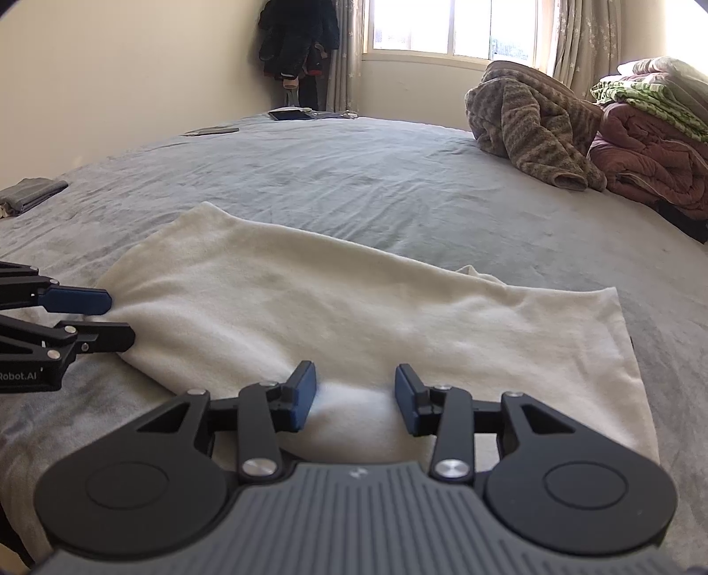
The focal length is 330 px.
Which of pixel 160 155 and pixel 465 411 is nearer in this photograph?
pixel 465 411

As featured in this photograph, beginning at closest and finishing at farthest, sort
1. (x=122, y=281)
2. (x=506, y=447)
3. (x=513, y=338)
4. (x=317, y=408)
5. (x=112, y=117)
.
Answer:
1. (x=506, y=447)
2. (x=317, y=408)
3. (x=513, y=338)
4. (x=122, y=281)
5. (x=112, y=117)

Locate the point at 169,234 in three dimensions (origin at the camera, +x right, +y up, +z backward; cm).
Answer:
(-15.7, 5.0, -24.4)

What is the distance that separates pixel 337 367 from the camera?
0.499 feet

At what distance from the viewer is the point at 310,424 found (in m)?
0.124

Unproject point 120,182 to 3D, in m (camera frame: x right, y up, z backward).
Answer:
(-0.476, 0.225, -0.514)

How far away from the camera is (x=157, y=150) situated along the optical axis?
0.805 m

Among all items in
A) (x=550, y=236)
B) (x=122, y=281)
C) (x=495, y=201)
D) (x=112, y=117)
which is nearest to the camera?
(x=122, y=281)

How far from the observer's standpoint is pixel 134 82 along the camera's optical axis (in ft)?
3.883

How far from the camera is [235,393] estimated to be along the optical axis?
133 mm

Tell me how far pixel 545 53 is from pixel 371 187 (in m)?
2.480

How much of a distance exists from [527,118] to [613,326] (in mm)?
715

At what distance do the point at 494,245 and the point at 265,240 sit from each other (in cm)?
22.5

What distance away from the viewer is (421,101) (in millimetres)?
2226

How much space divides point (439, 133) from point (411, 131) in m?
0.107

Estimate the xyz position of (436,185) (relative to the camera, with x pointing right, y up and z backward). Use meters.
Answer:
(0.126, 0.170, -0.487)

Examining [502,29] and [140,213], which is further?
[502,29]

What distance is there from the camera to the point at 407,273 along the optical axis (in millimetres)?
225

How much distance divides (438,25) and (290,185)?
258.3 cm

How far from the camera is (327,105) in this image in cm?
234.2

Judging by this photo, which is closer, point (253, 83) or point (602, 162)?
point (602, 162)

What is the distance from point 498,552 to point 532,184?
701 mm

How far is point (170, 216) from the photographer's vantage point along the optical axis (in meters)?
0.342
